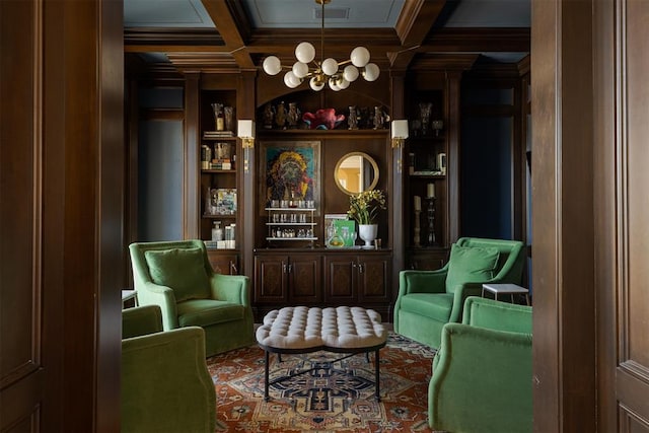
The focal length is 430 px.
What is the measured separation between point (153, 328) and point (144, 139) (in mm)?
3643

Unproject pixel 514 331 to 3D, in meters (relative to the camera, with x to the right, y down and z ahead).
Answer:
(0.98, 0.59, 2.22)

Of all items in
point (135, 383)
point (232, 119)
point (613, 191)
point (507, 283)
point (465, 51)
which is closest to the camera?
point (613, 191)

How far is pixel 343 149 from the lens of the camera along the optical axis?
5.44m

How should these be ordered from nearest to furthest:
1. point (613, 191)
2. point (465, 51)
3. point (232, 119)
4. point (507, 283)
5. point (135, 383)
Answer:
1. point (613, 191)
2. point (135, 383)
3. point (507, 283)
4. point (465, 51)
5. point (232, 119)

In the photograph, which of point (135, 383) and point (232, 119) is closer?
point (135, 383)

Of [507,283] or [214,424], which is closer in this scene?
[214,424]

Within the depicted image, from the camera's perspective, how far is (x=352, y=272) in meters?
5.02

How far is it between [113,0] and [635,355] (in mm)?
1924

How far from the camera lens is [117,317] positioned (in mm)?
1473

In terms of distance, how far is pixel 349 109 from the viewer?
17.6ft

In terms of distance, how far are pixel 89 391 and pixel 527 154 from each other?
521cm

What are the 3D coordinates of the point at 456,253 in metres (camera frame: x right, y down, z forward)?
(1.33, 0.37, 4.31)

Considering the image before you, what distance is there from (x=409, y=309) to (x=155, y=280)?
2.35 metres

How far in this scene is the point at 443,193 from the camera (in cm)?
533

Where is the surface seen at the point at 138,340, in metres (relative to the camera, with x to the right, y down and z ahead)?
(-0.84, 0.56, 1.95)

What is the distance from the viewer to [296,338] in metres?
2.83

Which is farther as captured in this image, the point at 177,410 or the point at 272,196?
the point at 272,196

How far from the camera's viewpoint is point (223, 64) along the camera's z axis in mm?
5055

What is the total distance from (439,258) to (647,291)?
3.97m

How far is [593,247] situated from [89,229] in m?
1.55

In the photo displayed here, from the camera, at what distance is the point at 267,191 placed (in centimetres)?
541

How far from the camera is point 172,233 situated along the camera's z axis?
5.40 metres
